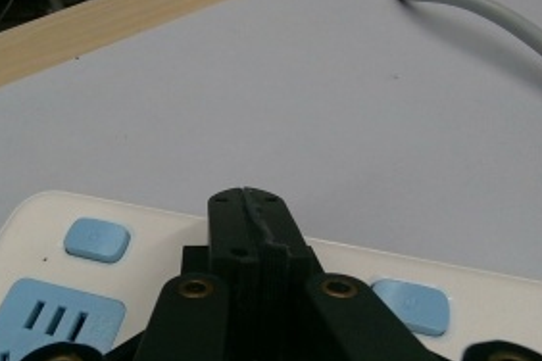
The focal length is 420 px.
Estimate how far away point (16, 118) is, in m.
0.203
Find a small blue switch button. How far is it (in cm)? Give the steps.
Location: (95, 240)
Opposite edges: (92, 260), (101, 220)
Size in pixels = sqrt((101 - 92)^2 + (260 - 220)^2) = 41 px
Actual size: about 1.2 cm
Distance from the camera = focal length * actual size / size in pixels = 420 * 1.2 / 41 = 12.3 cm
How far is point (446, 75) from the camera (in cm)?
19.1
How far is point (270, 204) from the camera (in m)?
0.101
